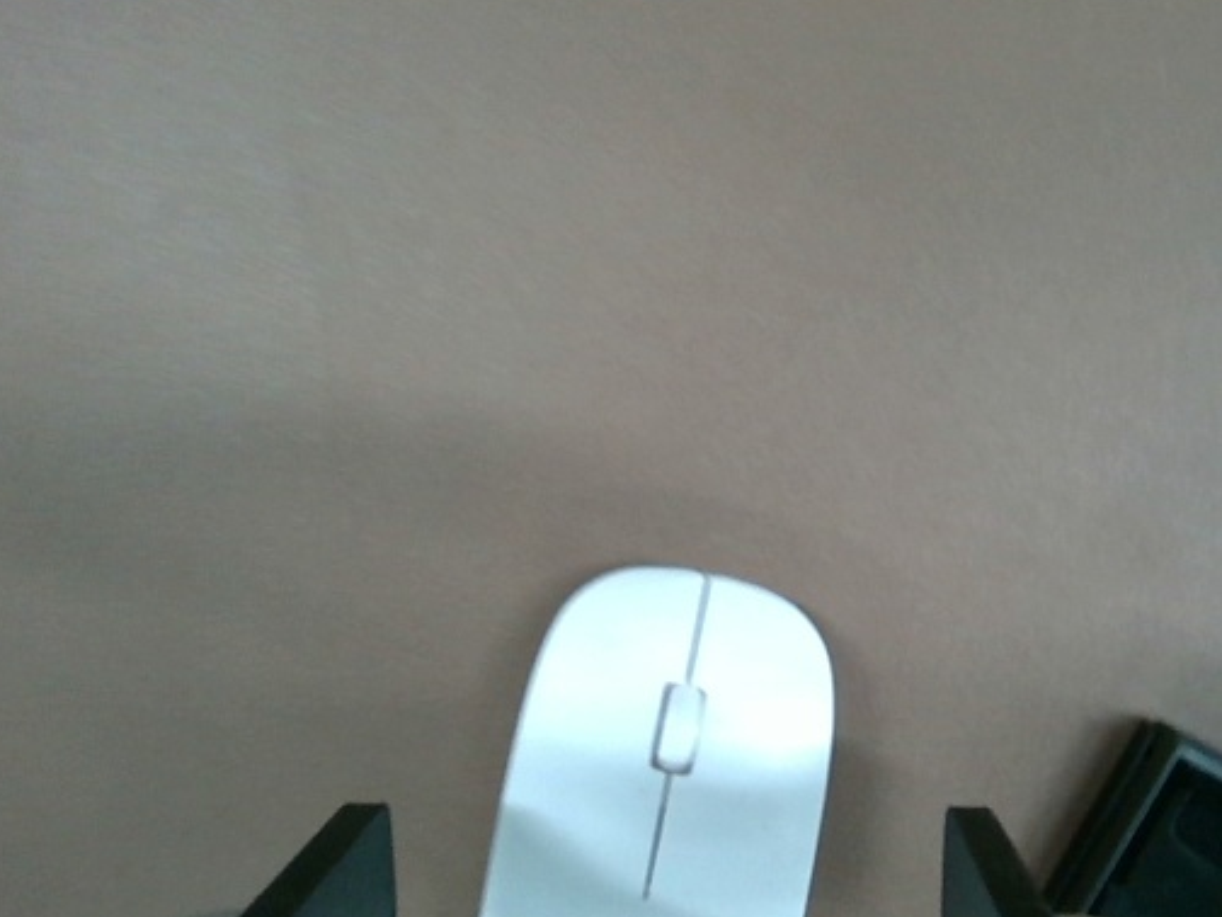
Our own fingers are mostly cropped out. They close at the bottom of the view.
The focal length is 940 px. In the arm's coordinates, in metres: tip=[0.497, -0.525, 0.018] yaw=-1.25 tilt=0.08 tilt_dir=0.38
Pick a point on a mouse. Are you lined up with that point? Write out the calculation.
Mouse: pixel (648, 884)
Going straight down, the gripper lands at: (668, 872)
Error right in the picture ≈ -0.003 m
Error up in the picture ≈ -0.001 m
Picture right, in the arm's axes = (cos(yaw), sin(yaw)) = (cos(-1.25), sin(-1.25)) = (0.315, -0.949)
Picture up, in the arm's axes = (-sin(yaw), cos(yaw)) = (0.949, 0.315)
Move = error right × picture right + error up × picture up = -0.003 × (0.315, -0.949) + (-0.001) × (0.949, 0.315) = (-0.002, 0.003) m
Target = tip + move = (0.497, -0.525) + (-0.002, 0.003) = (0.495, -0.522) m
Length of the move = √((-0.002)² + 0.003²) = 0.004 m
Lined up (within 0.02 m)? 0.004 < 0.02, so yes
